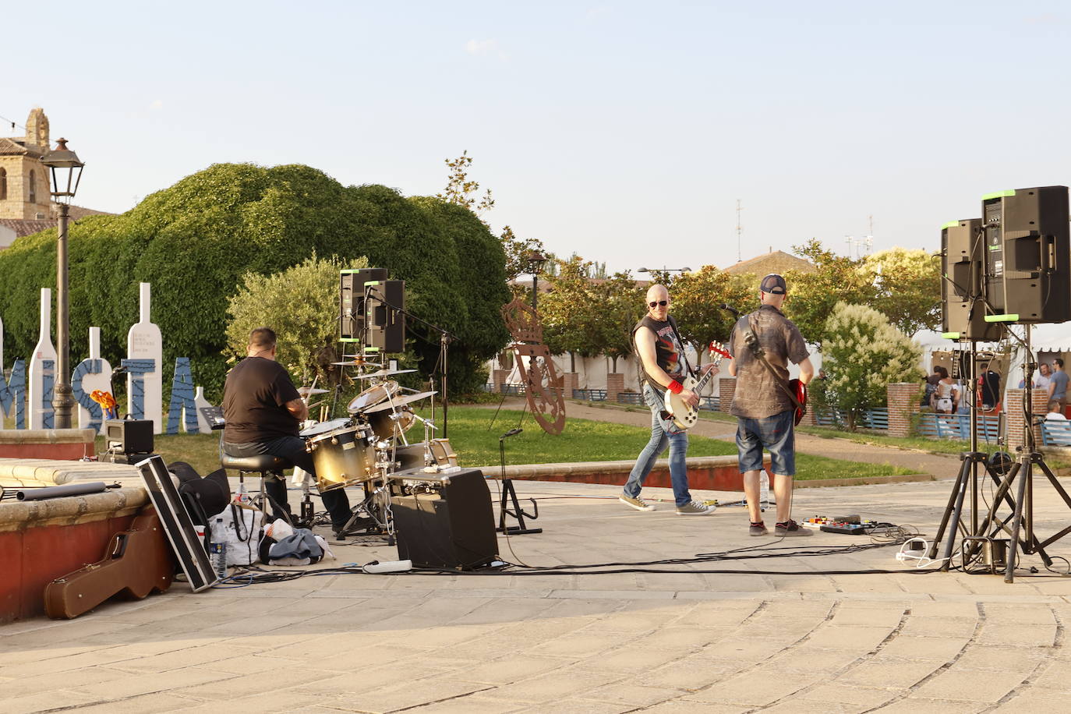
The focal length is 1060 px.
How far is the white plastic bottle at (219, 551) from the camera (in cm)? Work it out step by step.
Edge pixels: (217, 517), (218, 578)
Physical span ≈ 37.9 cm
Span in pixels = √((218 - 217)² + (578 - 517)²) = 61 px
Distance = focal length × physical span / span in pixels = 1060 × 37.9 / 61 = 658.6 cm
